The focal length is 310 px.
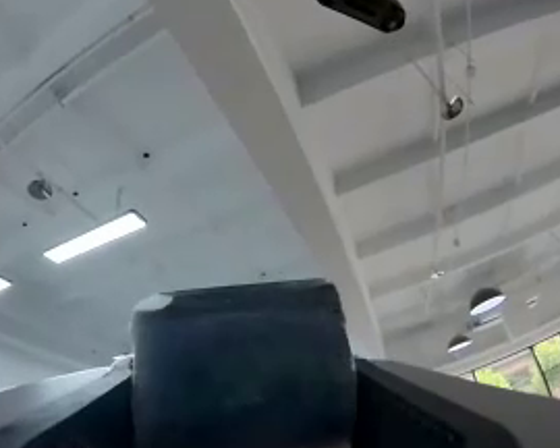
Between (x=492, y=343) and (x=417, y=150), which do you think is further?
(x=492, y=343)

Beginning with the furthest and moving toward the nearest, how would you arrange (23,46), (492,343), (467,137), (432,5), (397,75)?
1. (492,343)
2. (467,137)
3. (397,75)
4. (432,5)
5. (23,46)

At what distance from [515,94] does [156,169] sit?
14.210 feet

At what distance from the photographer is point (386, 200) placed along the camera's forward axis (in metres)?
4.256

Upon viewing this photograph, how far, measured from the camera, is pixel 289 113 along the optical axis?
1.277 m

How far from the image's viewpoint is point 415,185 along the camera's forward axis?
413.1 centimetres

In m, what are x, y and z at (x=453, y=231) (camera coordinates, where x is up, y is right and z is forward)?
(-0.127, 2.906, 4.979)

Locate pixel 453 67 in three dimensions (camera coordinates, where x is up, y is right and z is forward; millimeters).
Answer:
(1526, 1734, 2735)

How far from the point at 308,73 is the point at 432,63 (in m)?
1.212

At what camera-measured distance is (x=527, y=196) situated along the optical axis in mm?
4610

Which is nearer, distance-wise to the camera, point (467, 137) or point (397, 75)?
point (397, 75)

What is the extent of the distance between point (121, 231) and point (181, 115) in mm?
1217

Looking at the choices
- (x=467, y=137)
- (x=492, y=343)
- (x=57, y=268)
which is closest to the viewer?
(x=467, y=137)

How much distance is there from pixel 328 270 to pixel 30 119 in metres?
2.902

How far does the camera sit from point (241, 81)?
104.0 centimetres

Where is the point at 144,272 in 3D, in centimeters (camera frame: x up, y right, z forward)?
(-80.6, -219.7, 476.3)

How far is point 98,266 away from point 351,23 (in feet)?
15.346

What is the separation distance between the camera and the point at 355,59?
266.8 cm

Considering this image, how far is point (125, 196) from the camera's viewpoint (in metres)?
3.411

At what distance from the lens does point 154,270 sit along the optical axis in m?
4.757

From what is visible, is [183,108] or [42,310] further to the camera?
[42,310]

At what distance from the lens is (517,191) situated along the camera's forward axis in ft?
14.653

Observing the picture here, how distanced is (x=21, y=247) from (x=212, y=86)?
4544 mm
